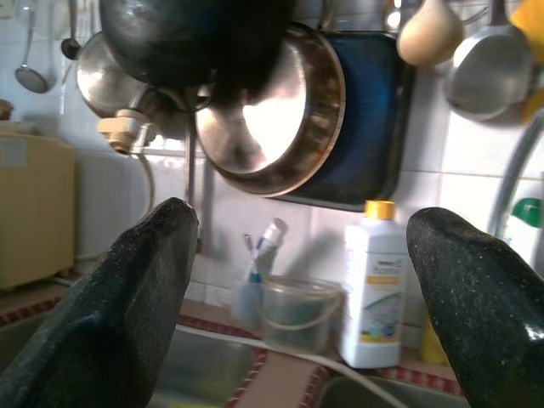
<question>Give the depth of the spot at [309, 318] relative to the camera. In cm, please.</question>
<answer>It's 46.6 centimeters away.</answer>
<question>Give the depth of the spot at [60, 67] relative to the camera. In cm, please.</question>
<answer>It's 74.8 centimeters away.</answer>
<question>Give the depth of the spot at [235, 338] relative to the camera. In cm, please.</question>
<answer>It's 52.5 centimeters away.</answer>
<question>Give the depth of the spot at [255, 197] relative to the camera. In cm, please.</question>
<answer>It's 60.8 centimeters away.</answer>
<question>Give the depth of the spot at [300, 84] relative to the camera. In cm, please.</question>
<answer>It's 46.6 centimeters away.</answer>
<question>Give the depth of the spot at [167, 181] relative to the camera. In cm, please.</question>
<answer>It's 66.5 centimeters away.</answer>
